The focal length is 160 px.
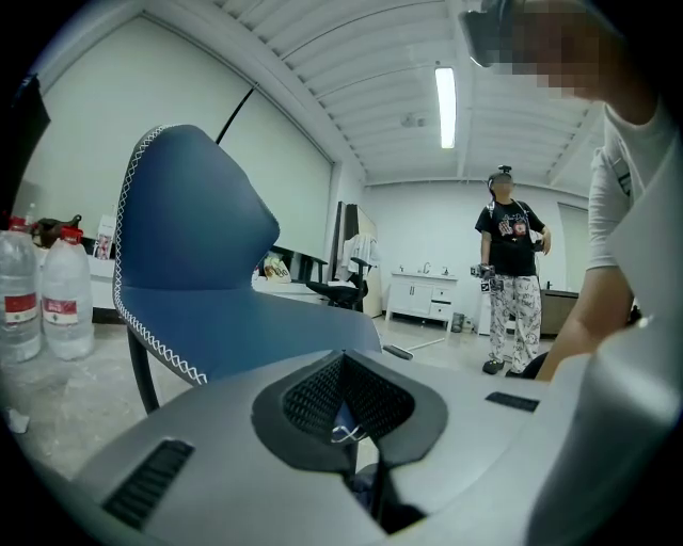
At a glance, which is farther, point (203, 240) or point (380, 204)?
point (380, 204)

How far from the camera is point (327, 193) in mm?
2578

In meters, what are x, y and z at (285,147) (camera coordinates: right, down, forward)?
(-0.733, -1.645, 1.732)

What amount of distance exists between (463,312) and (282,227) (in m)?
3.135

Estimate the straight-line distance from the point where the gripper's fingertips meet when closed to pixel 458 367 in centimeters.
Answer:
134.5

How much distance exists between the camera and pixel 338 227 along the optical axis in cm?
249.7

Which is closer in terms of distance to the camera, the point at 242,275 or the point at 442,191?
the point at 242,275

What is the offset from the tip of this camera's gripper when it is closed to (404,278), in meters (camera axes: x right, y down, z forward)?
(0.987, 0.037, 2.318)

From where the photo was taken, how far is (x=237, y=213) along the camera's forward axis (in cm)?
40.3

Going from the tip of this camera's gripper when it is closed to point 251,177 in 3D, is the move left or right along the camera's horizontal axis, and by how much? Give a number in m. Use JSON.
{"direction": "left", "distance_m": 0.965}

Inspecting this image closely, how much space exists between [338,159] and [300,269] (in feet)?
6.745

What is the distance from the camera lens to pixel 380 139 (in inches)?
87.48

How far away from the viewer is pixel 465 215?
246.1cm

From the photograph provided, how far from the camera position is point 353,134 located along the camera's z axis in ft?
7.291

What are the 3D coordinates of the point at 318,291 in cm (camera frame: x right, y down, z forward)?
(-26.0, 21.0, 179.7)

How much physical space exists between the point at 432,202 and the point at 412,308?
2112mm

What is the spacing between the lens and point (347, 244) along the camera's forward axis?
83.80 inches

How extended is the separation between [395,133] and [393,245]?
2000mm

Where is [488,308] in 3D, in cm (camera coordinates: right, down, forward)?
(229.3, 55.9, 197.8)

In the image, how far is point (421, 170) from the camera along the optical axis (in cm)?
272.2

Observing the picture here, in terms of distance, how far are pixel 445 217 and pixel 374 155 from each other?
1.793 meters

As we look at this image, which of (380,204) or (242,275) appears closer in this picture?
(242,275)

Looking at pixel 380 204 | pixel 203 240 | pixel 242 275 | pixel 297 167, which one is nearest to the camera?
pixel 203 240

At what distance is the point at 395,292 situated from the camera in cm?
248.1

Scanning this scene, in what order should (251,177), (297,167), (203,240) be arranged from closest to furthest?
(203,240)
(251,177)
(297,167)

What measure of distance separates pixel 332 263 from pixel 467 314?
2.471m

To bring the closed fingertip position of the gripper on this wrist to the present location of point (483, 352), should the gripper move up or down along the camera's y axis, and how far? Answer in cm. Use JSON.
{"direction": "down", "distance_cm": 73.0}
